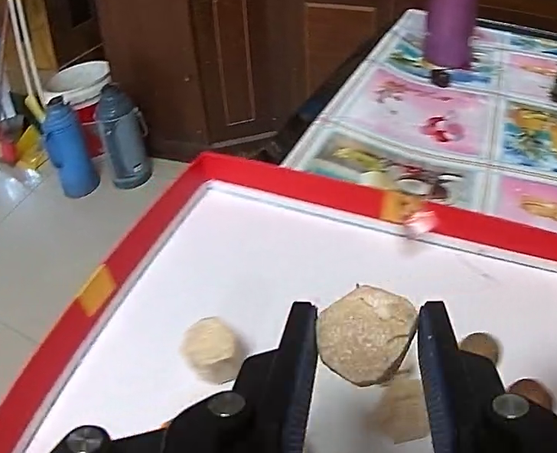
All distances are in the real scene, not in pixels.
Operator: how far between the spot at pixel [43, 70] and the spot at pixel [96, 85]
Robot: roughly 0.46m
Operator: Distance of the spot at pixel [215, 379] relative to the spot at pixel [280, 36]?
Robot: roughly 1.42m
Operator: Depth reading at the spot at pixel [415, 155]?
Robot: roughly 0.37m
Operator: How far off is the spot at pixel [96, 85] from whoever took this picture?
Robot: roughly 1.58m
